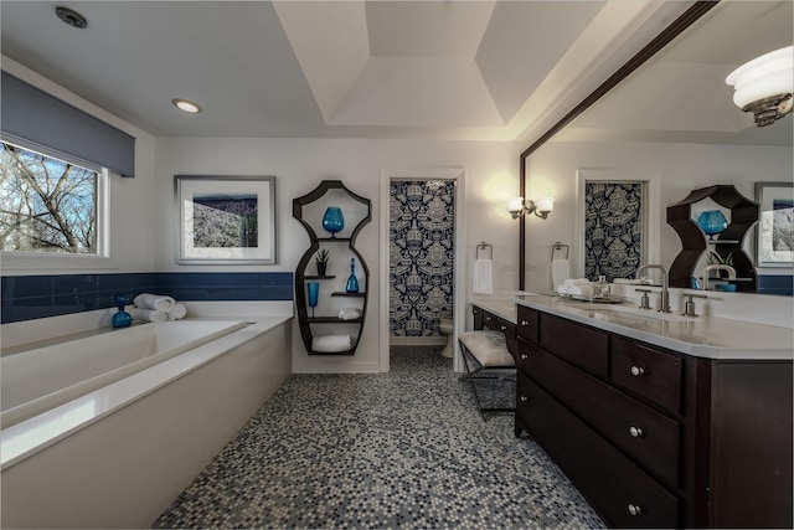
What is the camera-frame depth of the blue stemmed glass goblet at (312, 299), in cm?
251.2
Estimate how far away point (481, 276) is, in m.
2.56
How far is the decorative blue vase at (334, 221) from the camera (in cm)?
248.0
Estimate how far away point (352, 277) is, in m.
2.54
